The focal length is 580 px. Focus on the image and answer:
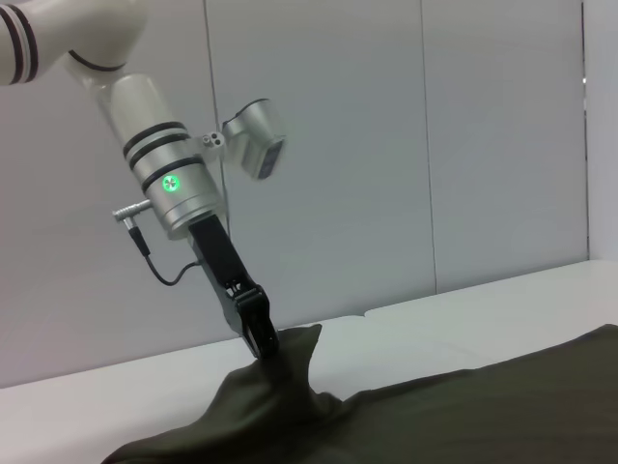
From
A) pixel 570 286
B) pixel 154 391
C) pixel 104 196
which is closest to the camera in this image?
pixel 154 391

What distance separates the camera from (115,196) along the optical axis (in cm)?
82.6

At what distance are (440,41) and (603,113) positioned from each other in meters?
0.379

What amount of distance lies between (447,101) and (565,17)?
1.048 feet

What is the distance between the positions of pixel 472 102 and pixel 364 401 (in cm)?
67.4

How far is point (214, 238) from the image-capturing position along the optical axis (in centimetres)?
51.8

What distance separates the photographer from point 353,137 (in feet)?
3.200

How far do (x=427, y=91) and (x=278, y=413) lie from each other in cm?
67.7

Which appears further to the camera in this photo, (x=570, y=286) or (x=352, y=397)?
(x=570, y=286)

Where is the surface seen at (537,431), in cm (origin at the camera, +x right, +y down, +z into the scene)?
(19.3, 17.2, 51.3)

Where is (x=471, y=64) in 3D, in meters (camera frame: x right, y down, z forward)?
(0.282, -0.304, 1.058)

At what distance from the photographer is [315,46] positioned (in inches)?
36.55

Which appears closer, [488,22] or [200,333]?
[200,333]

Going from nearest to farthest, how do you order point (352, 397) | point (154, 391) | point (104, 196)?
point (352, 397) < point (154, 391) < point (104, 196)

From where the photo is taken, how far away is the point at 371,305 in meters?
1.021

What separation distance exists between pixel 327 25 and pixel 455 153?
1.070ft

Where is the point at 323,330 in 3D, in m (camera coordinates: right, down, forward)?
(0.013, 0.151, 0.914)

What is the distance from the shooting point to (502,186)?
112.0 centimetres

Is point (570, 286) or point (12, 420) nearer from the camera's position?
point (12, 420)

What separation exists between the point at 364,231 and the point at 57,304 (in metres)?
0.490

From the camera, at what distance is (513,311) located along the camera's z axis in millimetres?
917

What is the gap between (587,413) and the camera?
21.24 inches

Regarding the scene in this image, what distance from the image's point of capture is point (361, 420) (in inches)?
21.54
